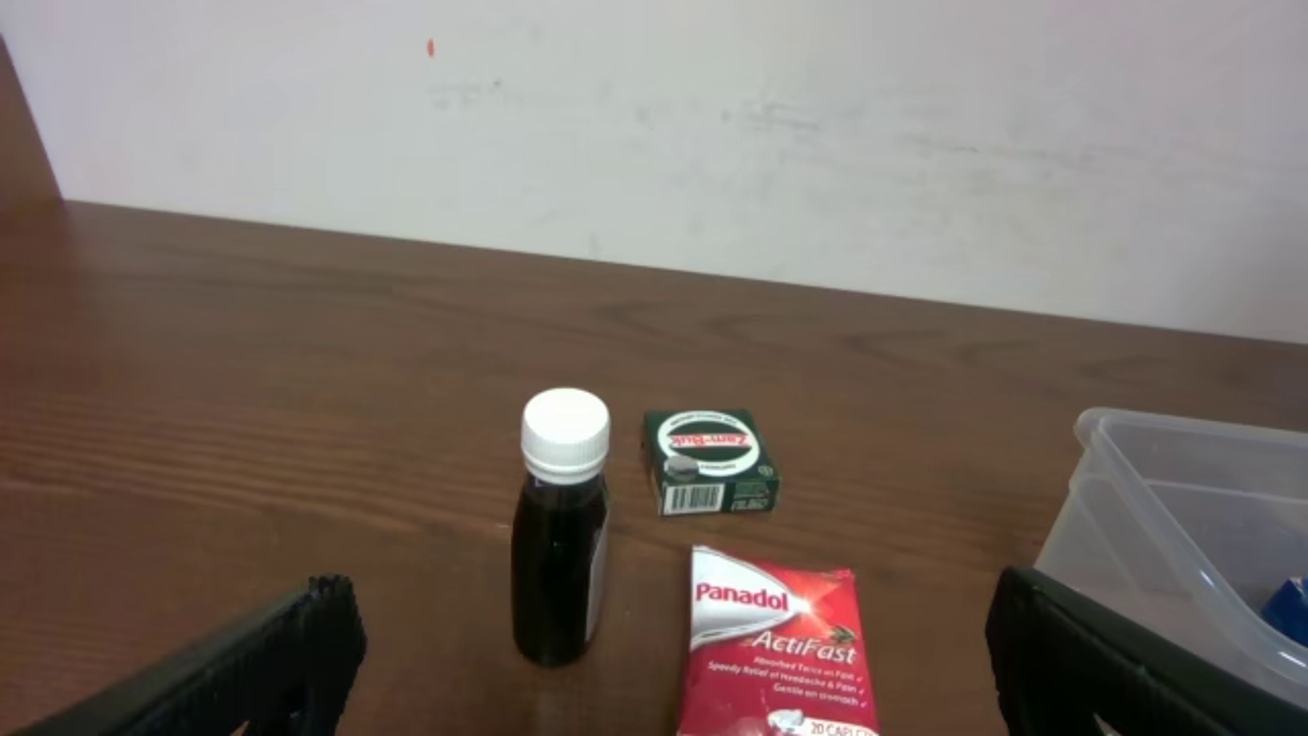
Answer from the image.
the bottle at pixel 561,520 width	1.3 in
